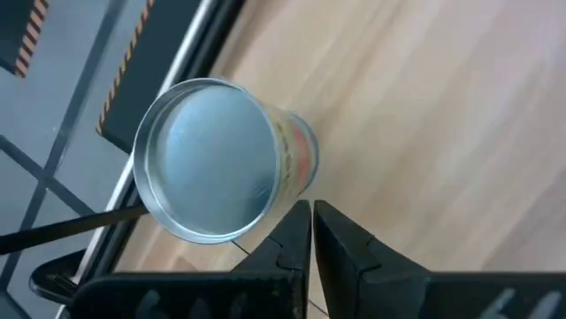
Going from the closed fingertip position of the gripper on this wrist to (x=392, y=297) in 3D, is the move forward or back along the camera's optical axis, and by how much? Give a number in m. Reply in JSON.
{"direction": "back", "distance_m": 0.066}

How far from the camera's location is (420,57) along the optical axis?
18.8cm

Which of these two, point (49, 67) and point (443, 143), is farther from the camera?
point (49, 67)

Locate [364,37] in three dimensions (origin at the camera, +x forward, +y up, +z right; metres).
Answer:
(0.197, 0.086, 0.055)

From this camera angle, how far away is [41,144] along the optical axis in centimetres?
143.2

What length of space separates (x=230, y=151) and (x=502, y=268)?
18.7 cm

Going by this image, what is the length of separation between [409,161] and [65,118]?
1.670 m

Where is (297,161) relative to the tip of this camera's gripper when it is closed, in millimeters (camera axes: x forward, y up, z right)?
(31, 19, -4)

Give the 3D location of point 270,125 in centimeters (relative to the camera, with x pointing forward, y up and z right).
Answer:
(11.5, 1.5, -0.6)

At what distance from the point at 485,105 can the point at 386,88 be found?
0.203 feet

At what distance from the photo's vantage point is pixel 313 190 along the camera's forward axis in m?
0.211

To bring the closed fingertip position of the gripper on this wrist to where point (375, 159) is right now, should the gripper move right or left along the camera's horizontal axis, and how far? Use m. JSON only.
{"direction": "right", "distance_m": 0.052}

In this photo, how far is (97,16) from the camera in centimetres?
130.5

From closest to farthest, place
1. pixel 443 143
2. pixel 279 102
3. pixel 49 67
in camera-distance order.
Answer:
pixel 443 143 < pixel 279 102 < pixel 49 67

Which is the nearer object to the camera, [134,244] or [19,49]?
[134,244]

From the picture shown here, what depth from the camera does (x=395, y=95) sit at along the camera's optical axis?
0.194m

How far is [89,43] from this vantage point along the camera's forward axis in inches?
52.14

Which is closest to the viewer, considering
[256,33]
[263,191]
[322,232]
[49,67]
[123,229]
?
[322,232]

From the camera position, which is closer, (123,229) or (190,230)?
(190,230)

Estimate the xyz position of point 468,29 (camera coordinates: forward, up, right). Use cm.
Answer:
(18.0, 8.4, 11.6)

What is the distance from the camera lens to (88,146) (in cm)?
135.4

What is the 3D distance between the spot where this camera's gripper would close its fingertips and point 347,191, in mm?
102

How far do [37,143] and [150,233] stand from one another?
1.599 meters

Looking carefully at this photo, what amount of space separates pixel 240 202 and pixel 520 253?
18.1 cm

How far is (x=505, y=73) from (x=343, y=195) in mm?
127

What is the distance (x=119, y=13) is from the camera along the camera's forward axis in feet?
4.178

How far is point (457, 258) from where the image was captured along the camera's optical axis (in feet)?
0.616
